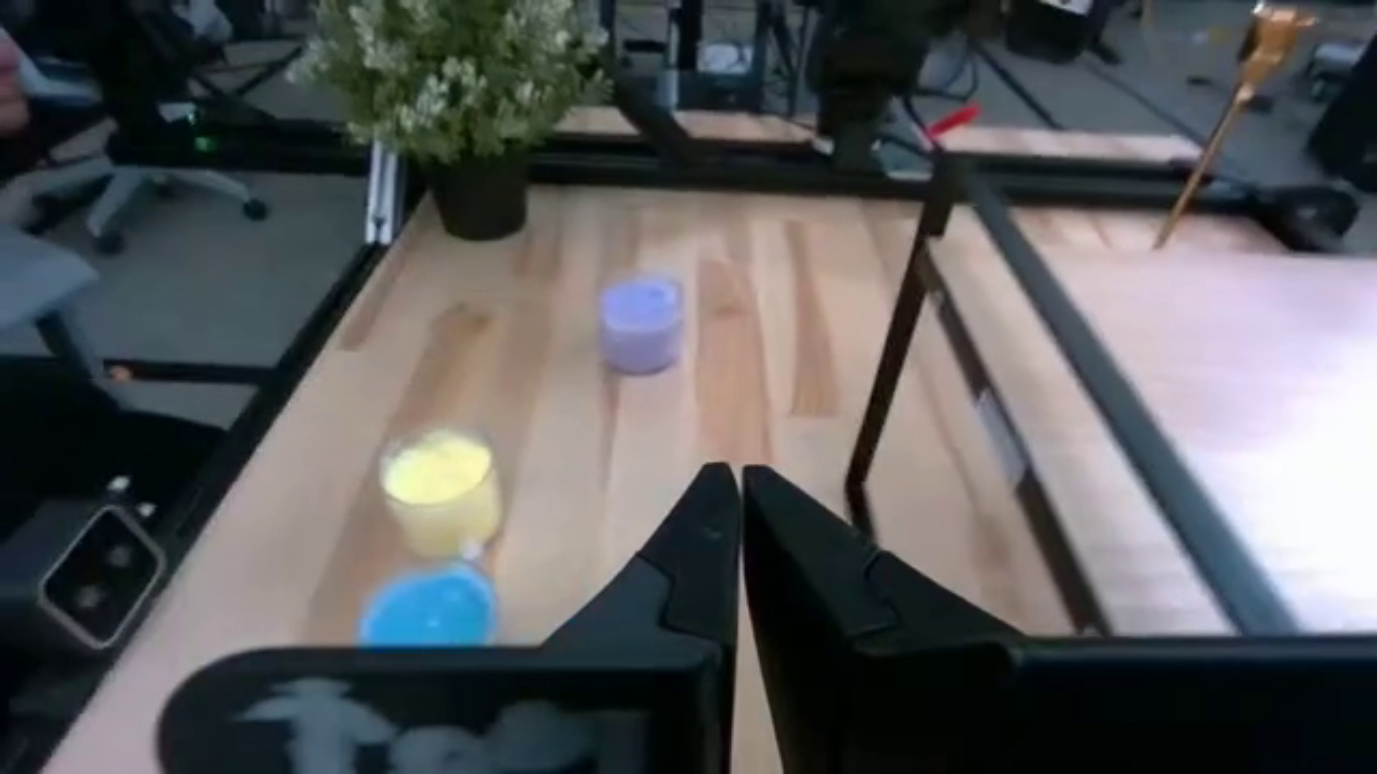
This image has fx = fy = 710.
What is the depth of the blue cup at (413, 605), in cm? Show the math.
Actual size ≈ 4.7 cm
Opposite edges: (368, 605), (495, 605)
Apparent size = 495 - 368 = 127 px
Depth = focal length × actual size / apparent size = 710 × 4.7 / 127 = 26.3 cm
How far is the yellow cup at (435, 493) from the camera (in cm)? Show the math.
Actual size ≈ 4.6 cm
Opposite edges: (386, 493), (498, 493)
Apparent size = 498 - 386 = 112 px
Depth = focal length × actual size / apparent size = 710 × 4.6 / 112 = 29.2 cm
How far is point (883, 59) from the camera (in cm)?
54.5
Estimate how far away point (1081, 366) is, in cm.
15.8
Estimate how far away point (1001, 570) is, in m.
0.329
